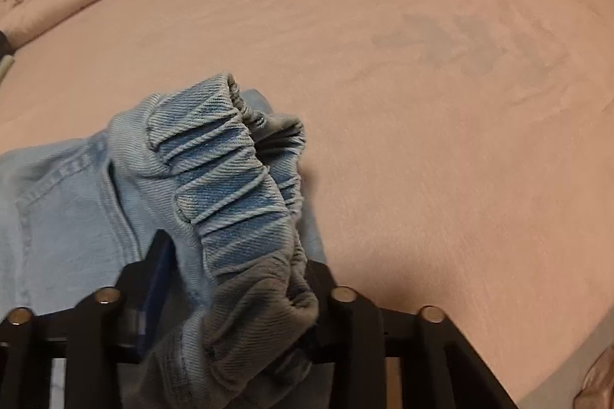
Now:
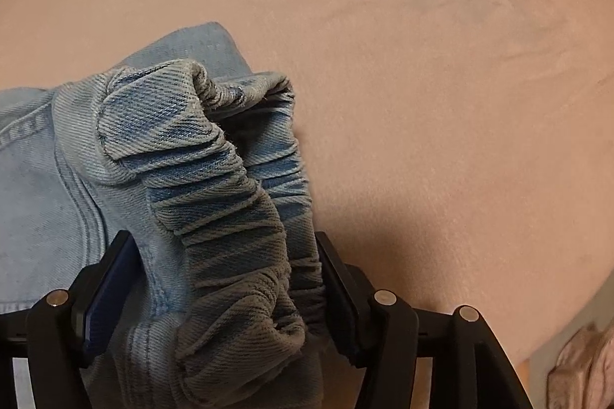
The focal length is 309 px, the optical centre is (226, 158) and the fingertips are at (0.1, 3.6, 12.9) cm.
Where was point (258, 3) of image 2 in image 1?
[286, 66]
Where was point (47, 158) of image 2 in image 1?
[91, 189]
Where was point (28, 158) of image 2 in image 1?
[74, 191]
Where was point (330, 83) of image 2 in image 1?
[353, 143]
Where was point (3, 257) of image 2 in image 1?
[49, 289]
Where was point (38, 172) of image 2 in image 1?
[82, 203]
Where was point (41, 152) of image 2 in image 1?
[86, 185]
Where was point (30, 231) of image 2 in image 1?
[73, 261]
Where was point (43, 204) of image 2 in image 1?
[84, 234]
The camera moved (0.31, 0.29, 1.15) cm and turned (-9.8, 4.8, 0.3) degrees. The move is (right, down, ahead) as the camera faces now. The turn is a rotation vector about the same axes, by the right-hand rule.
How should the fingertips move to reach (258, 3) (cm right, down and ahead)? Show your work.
Same point in image 1: (286, 66)
Lens distortion: too large to triangulate
Depth by eye ≈ 18.3 cm
Right of the camera ≈ 2.1 cm
Down from the camera ≈ -10.1 cm
Offset = (right, down, depth) − fingertips = (2.1, -10.1, 18.3) − (0.1, 3.6, 12.9) = (2.0, -13.7, 5.4) cm
Would closing now pinch that exact spot? no
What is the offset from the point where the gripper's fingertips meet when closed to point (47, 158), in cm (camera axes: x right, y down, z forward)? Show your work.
Same point in image 1: (91, 189)
Lens distortion: too large to triangulate
Depth by eye ≈ 13.5 cm
Right of the camera ≈ -8.9 cm
Down from the camera ≈ 0.0 cm
Offset = (right, down, depth) − fingertips = (-8.9, 0.0, 13.5) − (0.1, 3.6, 12.9) = (-9.0, -3.6, 0.6) cm
Would closing now pinch that exact spot? no
